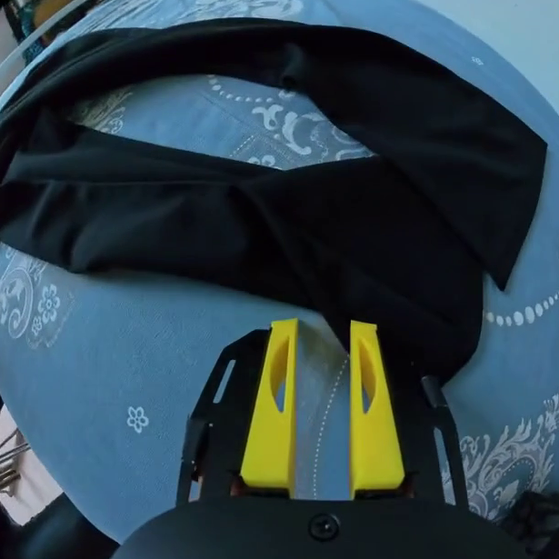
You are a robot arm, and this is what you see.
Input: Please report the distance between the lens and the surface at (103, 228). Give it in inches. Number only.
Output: 9.7
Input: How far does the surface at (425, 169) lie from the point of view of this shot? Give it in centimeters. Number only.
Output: 26.7
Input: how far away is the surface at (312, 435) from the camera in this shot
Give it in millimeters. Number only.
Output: 220
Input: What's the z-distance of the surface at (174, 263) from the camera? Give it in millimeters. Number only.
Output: 244
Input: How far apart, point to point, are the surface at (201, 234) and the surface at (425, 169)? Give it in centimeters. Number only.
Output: 26.2
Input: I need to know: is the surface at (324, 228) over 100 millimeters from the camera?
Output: Yes.
